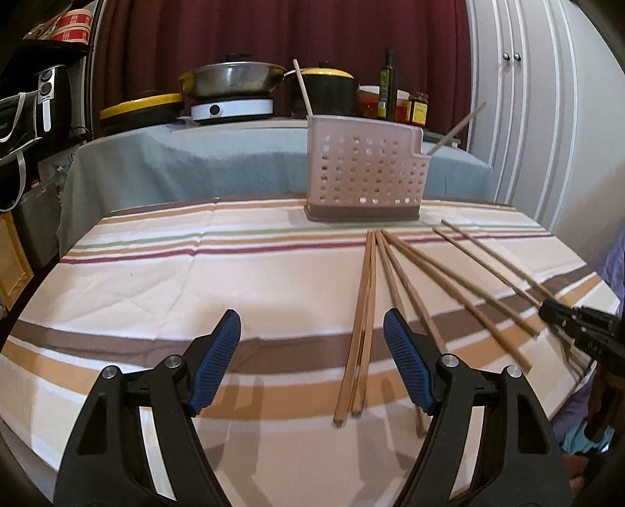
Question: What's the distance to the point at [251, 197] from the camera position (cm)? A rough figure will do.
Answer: Its depth is about 41 cm.

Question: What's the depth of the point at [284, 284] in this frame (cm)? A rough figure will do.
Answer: Around 22 cm.

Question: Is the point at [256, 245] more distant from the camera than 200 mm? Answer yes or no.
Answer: yes

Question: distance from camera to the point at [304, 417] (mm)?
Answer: I'd say 118 mm.

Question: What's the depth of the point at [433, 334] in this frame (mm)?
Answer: Estimated at 164 mm.

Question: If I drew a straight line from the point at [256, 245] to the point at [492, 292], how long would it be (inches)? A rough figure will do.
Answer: Just about 11 in.

